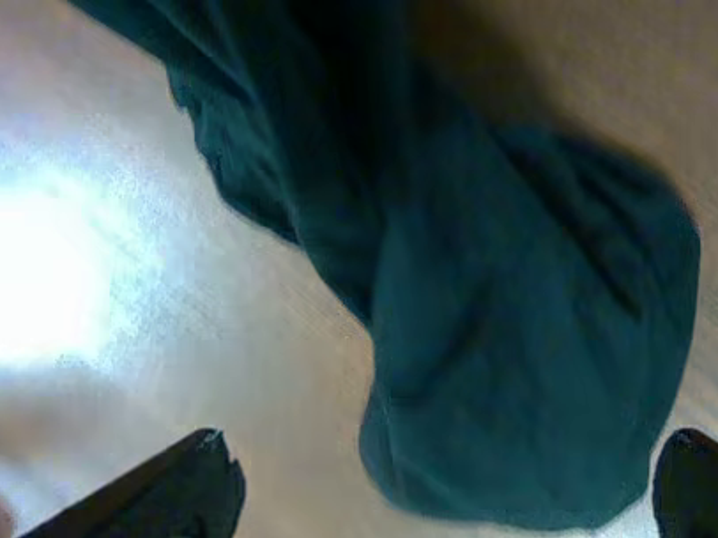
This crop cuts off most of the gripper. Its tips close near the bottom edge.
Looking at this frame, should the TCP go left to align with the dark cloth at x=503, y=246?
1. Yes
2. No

2. No

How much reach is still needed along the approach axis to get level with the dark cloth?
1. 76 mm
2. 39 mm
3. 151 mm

3. 151 mm

